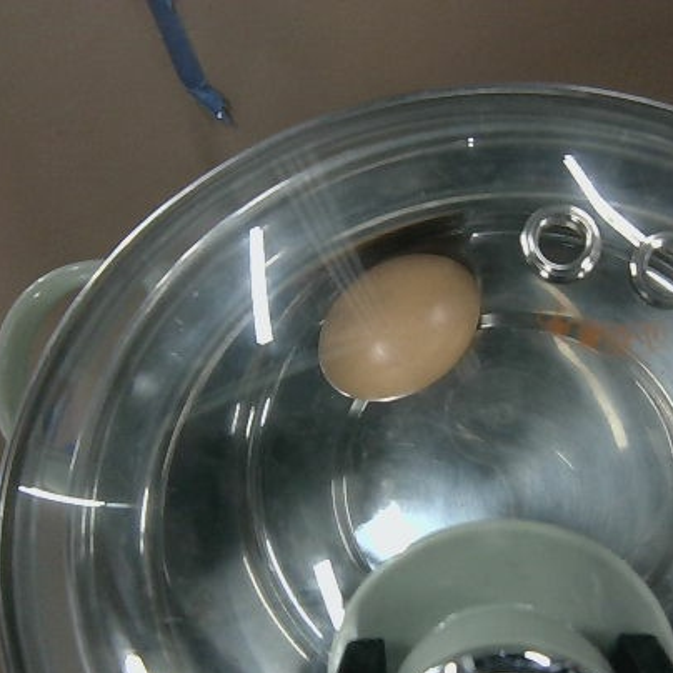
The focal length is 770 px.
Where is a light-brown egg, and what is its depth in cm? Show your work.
Location: (398, 329)
Endpoints: (338, 389), (463, 264)
Size in the image = sqrt((463 - 338)^2 + (389 - 264)^2) = 177 px
Actual size ≈ 6.1 cm
Distance = focal length * actual size / size in the image = 770 * 6.1 / 177 = 26.5 cm
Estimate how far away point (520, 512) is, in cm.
29.5
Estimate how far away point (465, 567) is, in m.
0.17
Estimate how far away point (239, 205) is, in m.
0.19
